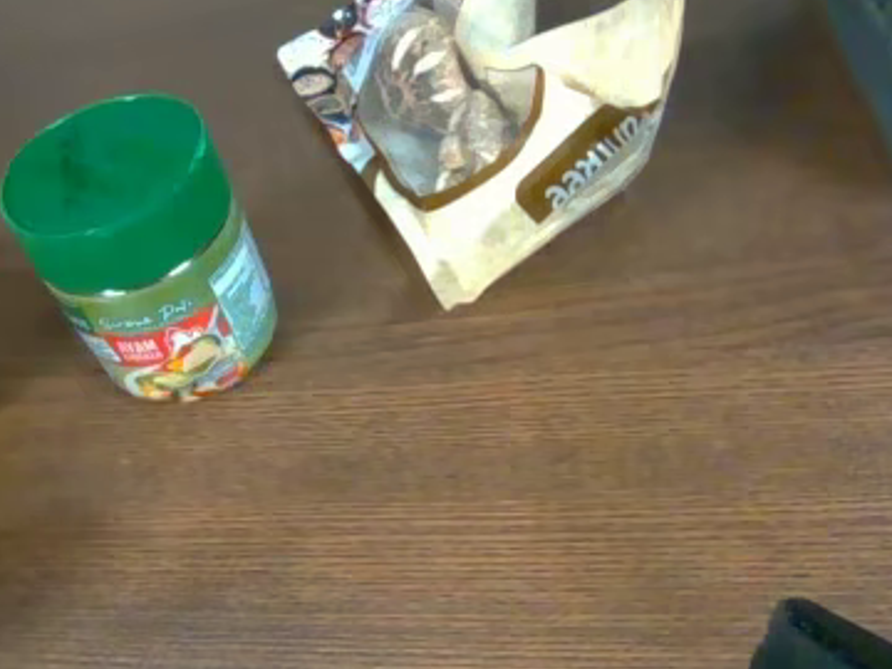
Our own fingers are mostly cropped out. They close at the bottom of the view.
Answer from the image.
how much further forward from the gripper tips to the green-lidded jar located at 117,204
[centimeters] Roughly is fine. 15 cm
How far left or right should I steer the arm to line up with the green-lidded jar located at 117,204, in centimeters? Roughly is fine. 7 cm left
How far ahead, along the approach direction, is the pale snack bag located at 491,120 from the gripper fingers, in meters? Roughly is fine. 0.23 m
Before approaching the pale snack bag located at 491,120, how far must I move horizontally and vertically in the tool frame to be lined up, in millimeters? 51 mm right and 24 mm up
